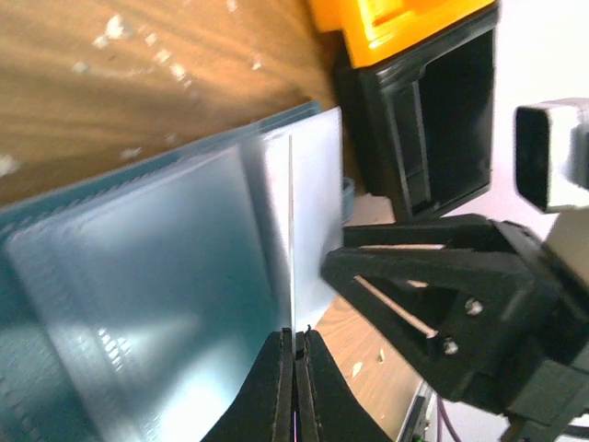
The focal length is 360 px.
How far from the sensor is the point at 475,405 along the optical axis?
0.149m

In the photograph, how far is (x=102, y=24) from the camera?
3.26 inches

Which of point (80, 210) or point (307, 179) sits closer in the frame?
point (80, 210)

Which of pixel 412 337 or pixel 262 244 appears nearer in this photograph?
pixel 262 244

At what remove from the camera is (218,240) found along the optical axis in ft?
0.374

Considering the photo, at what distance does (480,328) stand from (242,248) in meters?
0.095

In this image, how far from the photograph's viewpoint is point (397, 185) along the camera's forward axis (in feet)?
0.693

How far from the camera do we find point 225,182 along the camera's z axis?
0.116 m

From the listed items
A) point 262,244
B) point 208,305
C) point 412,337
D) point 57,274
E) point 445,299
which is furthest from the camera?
point 445,299

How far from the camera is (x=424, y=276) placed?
14.1cm

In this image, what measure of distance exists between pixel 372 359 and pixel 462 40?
229 millimetres

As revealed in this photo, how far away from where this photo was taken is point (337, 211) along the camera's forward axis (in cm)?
17.2

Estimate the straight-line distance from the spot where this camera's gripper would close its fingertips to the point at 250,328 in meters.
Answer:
0.039

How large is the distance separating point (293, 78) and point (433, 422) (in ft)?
1.793

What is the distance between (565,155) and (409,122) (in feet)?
0.237

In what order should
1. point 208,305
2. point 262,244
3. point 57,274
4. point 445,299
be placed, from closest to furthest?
point 57,274
point 208,305
point 262,244
point 445,299

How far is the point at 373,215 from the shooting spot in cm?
27.4

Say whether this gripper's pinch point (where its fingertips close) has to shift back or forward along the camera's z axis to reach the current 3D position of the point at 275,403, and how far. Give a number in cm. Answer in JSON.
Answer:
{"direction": "back", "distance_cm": 3.4}

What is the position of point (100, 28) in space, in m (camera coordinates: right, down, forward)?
(-0.044, -0.045, 0.082)

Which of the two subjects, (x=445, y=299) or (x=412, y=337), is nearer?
(x=412, y=337)

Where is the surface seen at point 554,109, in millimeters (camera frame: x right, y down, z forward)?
(99, -44, 136)

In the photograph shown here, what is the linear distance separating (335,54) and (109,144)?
15.3cm

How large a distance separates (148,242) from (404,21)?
0.443ft

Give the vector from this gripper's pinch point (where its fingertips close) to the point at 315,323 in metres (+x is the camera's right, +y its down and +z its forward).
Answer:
(0.009, 0.012, 0.072)

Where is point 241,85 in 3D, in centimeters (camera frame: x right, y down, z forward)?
(-1.8, -5.0, 12.9)

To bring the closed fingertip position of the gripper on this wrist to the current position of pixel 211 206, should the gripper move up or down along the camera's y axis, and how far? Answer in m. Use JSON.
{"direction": "up", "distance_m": 0.040}

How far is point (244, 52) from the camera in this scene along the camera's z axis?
0.424 feet
